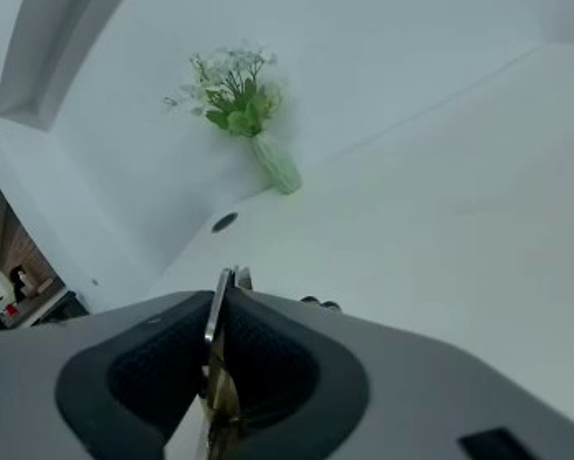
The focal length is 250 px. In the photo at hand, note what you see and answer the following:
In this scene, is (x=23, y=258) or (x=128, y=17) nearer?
(x=128, y=17)

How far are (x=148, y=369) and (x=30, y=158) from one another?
41.64 inches

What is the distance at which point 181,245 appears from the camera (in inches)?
30.79

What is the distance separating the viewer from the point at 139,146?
1.914 feet

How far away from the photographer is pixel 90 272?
744 millimetres

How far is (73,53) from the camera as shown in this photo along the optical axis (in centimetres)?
43.3

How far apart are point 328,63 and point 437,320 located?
1.363 ft

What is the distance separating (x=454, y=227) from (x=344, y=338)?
0.645ft

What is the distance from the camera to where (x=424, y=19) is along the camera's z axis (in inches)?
12.35

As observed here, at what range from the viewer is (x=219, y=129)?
507mm

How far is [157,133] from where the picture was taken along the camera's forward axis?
54.5cm

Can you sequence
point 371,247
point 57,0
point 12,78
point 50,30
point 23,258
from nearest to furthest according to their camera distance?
point 371,247
point 57,0
point 50,30
point 12,78
point 23,258

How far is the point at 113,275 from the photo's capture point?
2.686 feet

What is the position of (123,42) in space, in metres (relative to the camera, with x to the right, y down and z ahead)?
(-0.385, -0.448, 0.404)

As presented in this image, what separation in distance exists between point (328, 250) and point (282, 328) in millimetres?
222

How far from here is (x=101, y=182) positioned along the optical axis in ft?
2.343

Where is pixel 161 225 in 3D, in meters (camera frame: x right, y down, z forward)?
(-0.404, 0.000, 0.751)

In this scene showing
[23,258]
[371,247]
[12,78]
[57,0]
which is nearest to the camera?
[371,247]

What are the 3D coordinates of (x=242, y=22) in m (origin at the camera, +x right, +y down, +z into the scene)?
(-0.066, -0.384, 0.359)

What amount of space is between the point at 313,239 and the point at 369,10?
383 mm

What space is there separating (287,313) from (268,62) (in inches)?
15.15

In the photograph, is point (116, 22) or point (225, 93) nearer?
point (225, 93)

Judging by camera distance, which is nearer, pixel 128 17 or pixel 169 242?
pixel 128 17
